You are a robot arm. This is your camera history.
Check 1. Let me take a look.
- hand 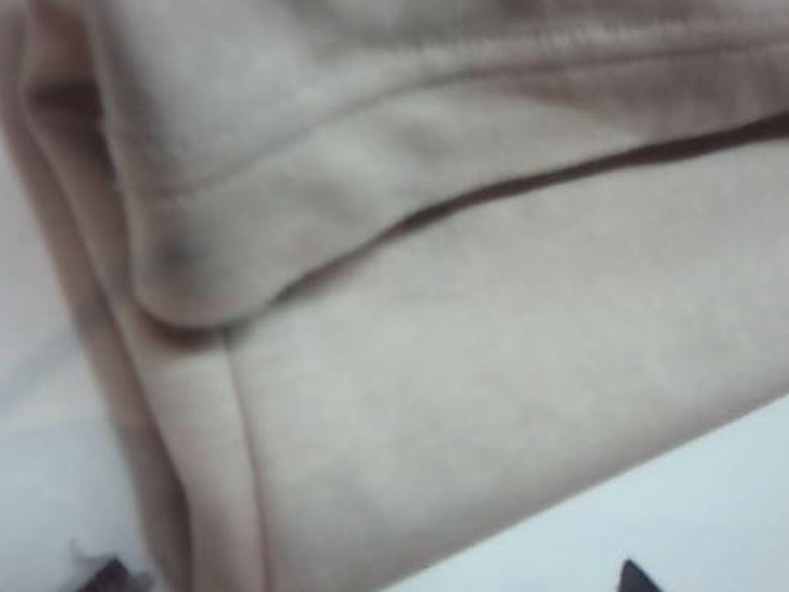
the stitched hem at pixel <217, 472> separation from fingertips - 3 cm.
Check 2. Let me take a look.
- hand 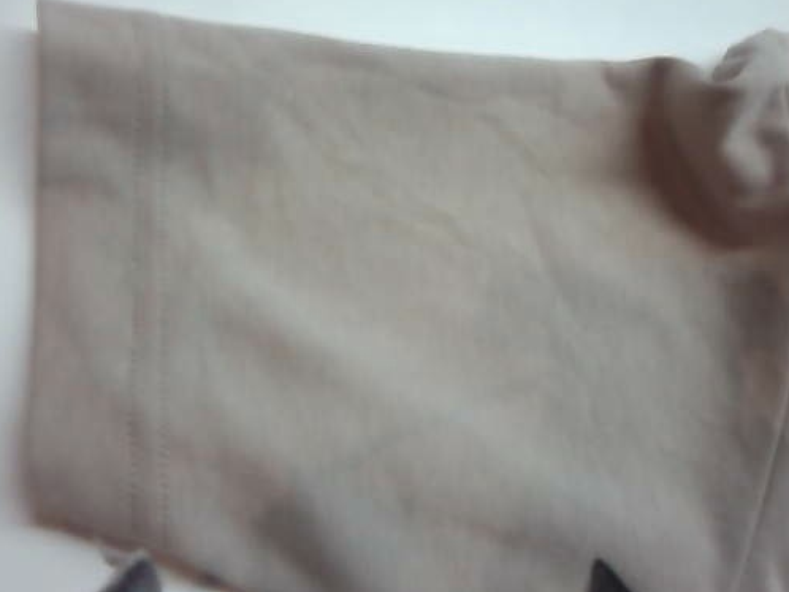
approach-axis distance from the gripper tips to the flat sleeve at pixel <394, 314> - 10 cm.
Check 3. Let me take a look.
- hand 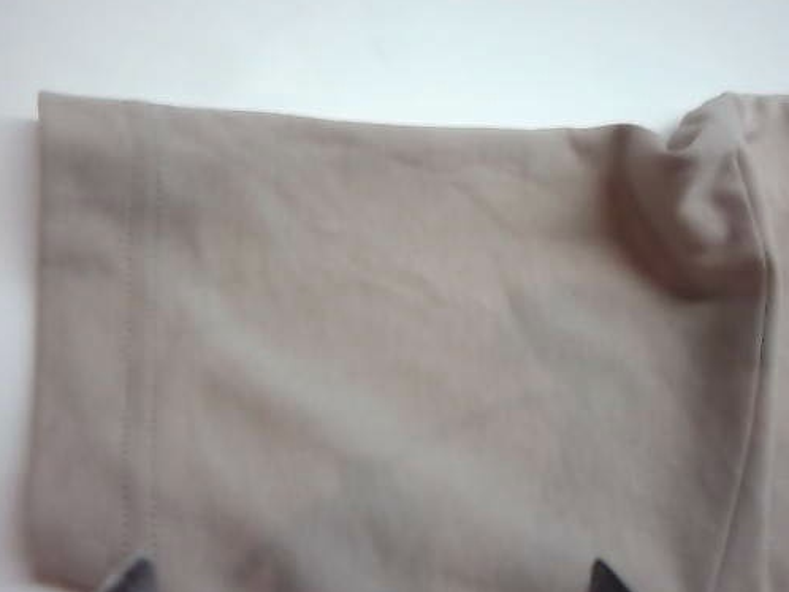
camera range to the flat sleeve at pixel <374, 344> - 20 cm.
